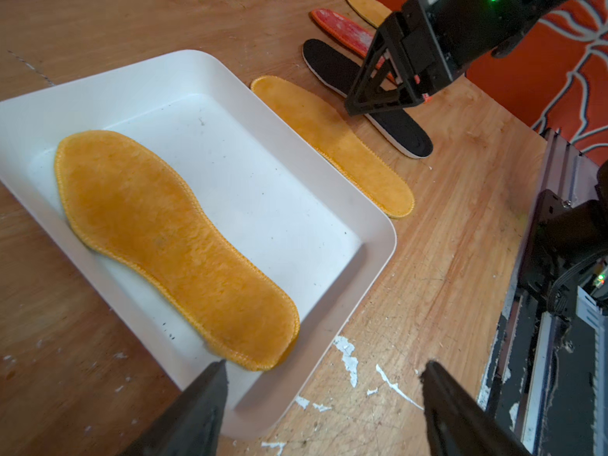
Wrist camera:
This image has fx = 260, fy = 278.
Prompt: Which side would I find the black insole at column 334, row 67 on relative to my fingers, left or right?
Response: right

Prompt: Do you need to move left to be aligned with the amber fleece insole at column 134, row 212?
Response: yes

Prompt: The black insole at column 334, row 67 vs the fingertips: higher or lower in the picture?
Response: higher

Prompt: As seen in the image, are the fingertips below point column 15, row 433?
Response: no

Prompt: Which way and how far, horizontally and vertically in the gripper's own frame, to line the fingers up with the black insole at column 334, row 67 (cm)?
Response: right: 2.0 centimeters; up: 10.9 centimeters

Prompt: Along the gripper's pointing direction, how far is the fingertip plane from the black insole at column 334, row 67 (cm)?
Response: 38.2 centimeters

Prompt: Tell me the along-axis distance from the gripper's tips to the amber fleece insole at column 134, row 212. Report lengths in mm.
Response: 118 millimeters

